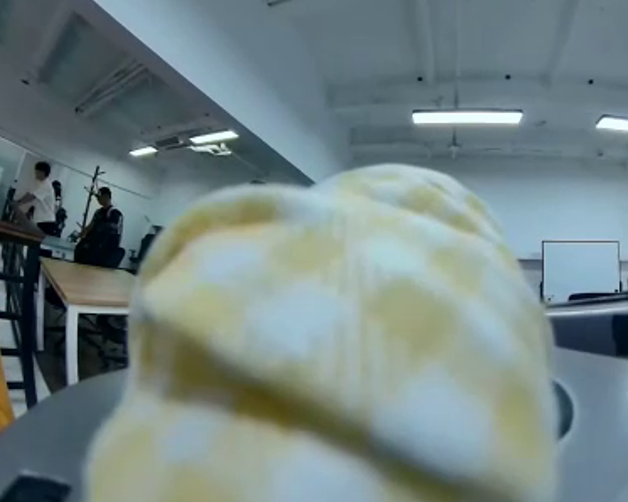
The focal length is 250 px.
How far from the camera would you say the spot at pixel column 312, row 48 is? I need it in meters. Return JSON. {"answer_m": 2.260}
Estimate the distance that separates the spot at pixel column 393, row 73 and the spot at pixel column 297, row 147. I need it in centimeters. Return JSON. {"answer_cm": 142.6}
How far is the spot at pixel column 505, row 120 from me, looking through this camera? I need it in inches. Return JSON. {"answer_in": 73.4}
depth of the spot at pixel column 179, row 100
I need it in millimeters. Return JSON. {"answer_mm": 3450}
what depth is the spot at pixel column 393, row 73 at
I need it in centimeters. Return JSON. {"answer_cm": 235.3}
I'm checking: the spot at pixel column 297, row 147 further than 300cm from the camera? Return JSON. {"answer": false}
